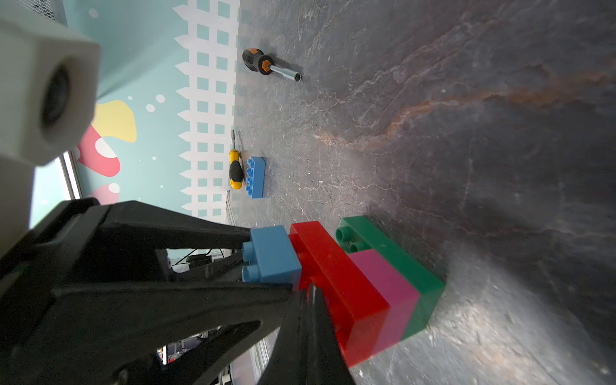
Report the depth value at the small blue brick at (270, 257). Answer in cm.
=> 10.4
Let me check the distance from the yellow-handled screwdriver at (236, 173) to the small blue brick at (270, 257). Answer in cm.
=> 45.7
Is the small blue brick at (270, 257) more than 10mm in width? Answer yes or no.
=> yes
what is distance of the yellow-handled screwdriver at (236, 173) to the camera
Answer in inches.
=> 20.9
